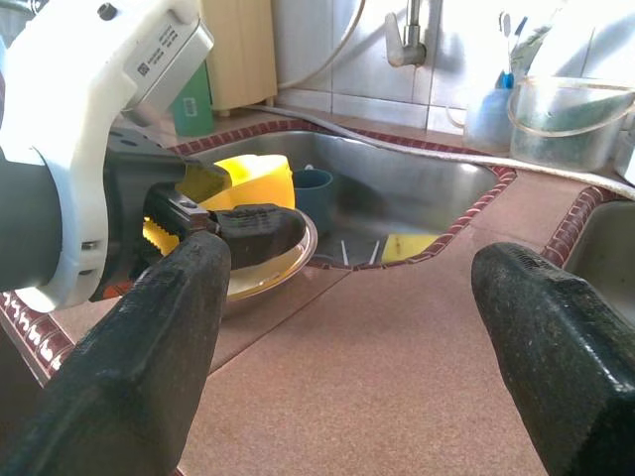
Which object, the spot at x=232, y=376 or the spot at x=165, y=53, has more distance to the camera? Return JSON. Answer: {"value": "spot at x=232, y=376"}
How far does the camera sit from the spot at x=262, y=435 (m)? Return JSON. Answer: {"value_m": 0.175}
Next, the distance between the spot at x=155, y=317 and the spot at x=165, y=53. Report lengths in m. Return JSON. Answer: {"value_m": 0.102}
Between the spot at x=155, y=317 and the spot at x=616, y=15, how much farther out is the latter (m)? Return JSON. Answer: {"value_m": 0.384}
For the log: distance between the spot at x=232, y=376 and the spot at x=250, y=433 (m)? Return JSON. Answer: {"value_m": 0.036}
